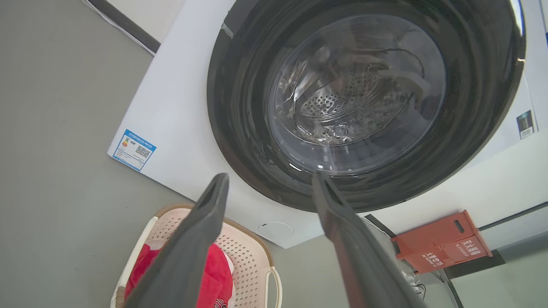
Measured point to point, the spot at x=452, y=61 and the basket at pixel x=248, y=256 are 55.7cm apart.
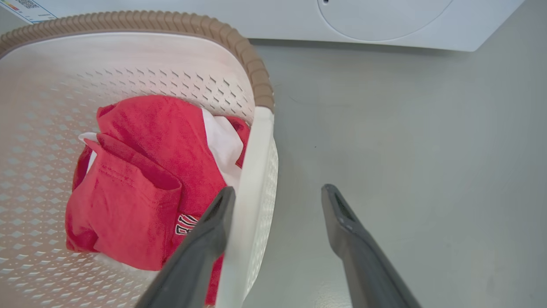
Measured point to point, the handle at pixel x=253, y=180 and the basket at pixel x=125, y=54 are 16.4cm apart.
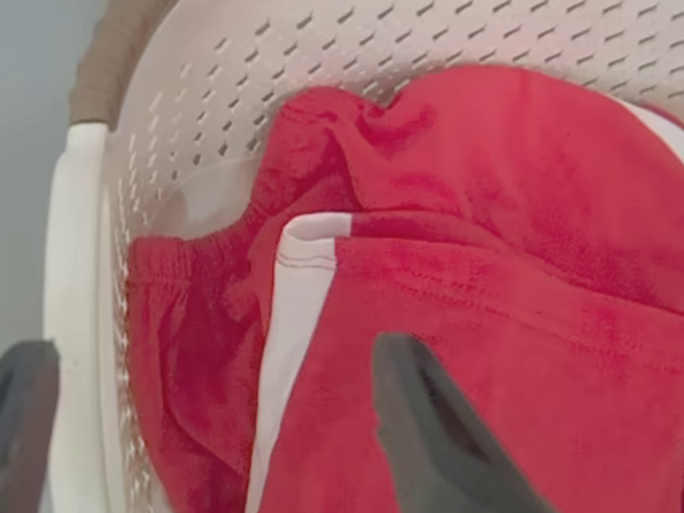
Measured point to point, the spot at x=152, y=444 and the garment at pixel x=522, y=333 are 12.0cm apart.
